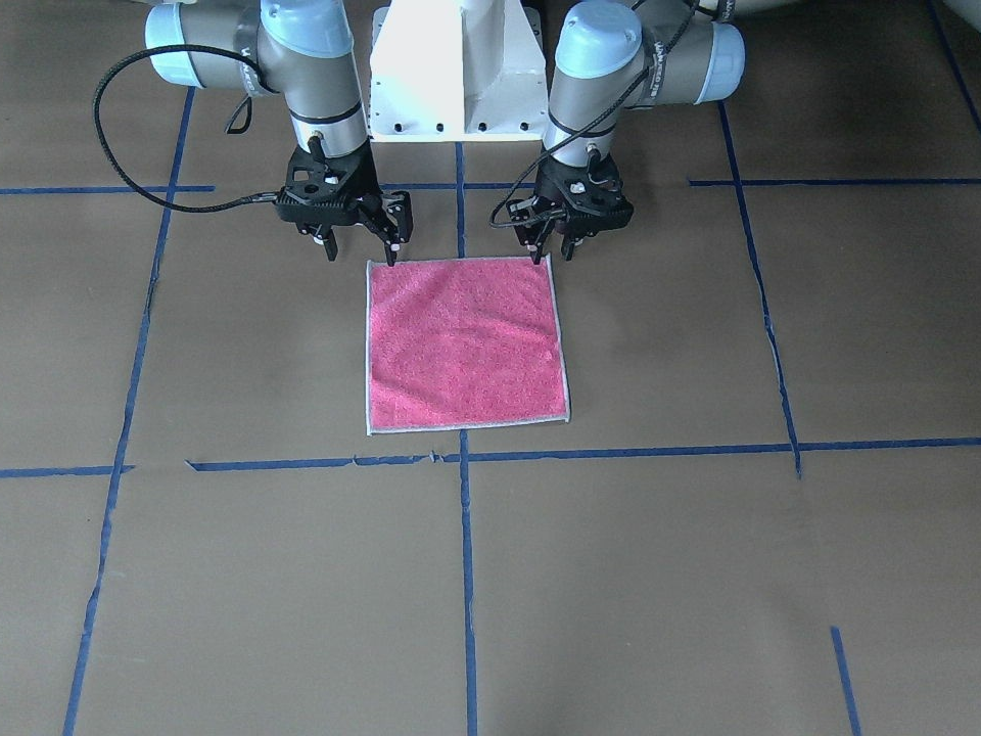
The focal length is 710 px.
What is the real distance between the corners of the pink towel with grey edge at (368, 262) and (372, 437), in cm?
24.1
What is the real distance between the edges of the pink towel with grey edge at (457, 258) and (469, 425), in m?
0.233
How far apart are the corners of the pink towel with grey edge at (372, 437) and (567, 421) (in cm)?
23.5
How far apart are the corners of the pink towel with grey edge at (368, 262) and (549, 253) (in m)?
0.240
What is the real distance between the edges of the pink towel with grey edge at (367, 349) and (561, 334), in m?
0.245
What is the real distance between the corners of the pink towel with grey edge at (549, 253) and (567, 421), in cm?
23.3
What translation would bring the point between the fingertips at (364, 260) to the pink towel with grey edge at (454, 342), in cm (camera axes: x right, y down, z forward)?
11.6, 10.6, -1.4
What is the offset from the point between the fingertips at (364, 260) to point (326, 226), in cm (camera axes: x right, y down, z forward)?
-3.2, -3.0, -6.3
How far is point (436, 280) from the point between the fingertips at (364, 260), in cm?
9.6
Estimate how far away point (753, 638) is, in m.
0.765
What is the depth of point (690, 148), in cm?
104.7
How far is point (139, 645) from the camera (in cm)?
73.9
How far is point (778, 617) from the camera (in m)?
0.775
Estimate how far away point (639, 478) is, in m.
0.836
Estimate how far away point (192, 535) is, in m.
0.782
